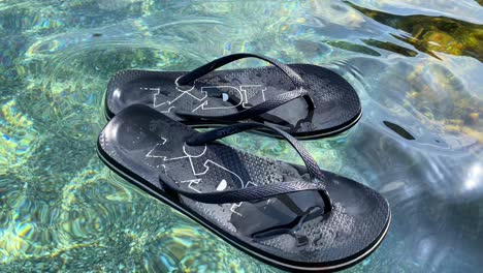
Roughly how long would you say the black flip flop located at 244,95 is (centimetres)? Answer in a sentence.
Lengthwise, the black flip flop located at 244,95 comes in at around 25.9 centimetres.
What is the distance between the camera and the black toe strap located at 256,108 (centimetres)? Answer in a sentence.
The distance from the camera to the black toe strap located at 256,108 comes out to 75.0 centimetres.
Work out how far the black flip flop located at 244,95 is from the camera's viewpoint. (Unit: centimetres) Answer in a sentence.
The picture puts the black flip flop located at 244,95 at a depth of 81.3 centimetres.
